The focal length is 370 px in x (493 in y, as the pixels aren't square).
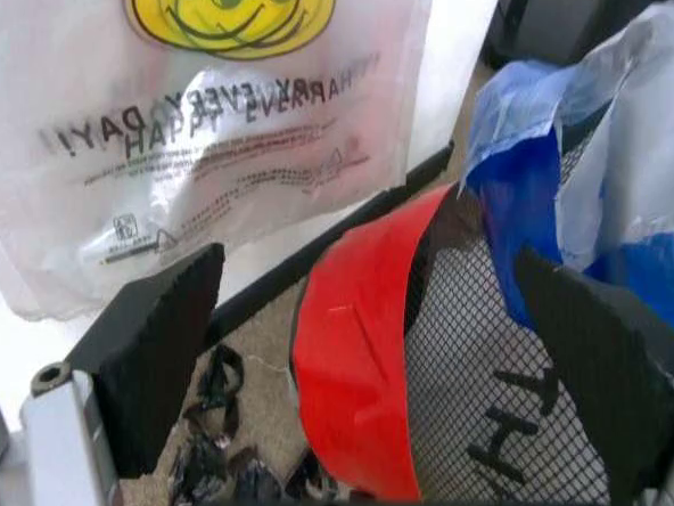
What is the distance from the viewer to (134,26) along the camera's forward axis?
0.733 ft

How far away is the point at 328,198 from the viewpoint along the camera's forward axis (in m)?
0.379

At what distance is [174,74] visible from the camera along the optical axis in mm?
251

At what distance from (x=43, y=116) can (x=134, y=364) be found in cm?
19.8

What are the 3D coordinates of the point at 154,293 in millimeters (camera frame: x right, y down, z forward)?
(-45, 8, 92)

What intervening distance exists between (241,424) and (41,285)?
0.279m

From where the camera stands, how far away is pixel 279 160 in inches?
12.53

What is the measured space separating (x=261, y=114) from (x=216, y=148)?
1.56 inches

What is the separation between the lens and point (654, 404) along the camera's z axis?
0.248ft

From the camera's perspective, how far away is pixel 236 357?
517mm

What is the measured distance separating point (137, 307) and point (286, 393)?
1.436ft

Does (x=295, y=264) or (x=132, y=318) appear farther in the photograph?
(x=295, y=264)

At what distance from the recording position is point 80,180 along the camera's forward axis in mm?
241

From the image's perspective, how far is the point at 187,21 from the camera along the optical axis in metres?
0.240

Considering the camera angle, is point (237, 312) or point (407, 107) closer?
point (407, 107)

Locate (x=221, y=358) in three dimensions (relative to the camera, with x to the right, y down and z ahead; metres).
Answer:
(-0.159, 0.109, 0.510)

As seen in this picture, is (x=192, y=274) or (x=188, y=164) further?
(x=188, y=164)
